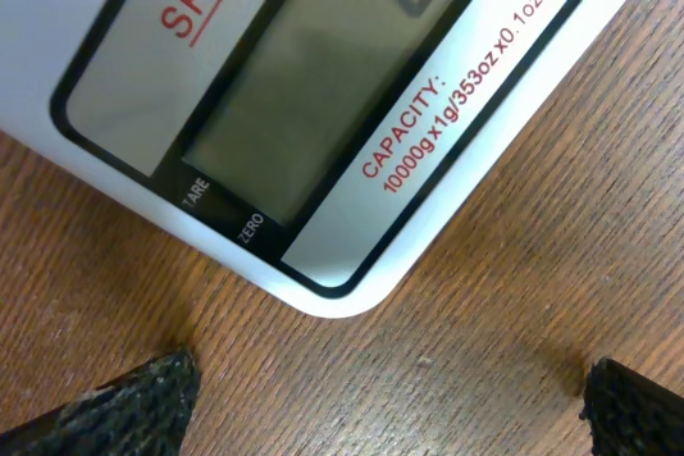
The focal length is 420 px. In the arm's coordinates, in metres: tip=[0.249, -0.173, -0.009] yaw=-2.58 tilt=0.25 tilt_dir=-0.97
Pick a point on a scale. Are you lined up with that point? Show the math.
Scale: at (293, 126)
Spot straight below the gripper: (395, 369)
Gap right in the image ≈ -0.016 m
Gap up in the image ≈ 0.055 m
Image right, in the arm's axes = (cos(yaw), sin(yaw)) = (cos(-2.58), sin(-2.58)) = (-0.846, -0.533)
Image up, in the arm's axes = (-sin(yaw), cos(yaw)) = (0.533, -0.846)
Move = gap right · image right + gap up · image up = -0.016 · (-0.846, -0.533) + 0.055 · (0.533, -0.846) = (0.043, -0.038) m
Goal = tip + move = (0.249, -0.173) + (0.043, -0.038) = (0.292, -0.211) m
Distance to move = √(0.043² + (-0.038)²) = 0.057 m
Lined up (within 0.02 m)? 0.057 ≥ 0.02, so no
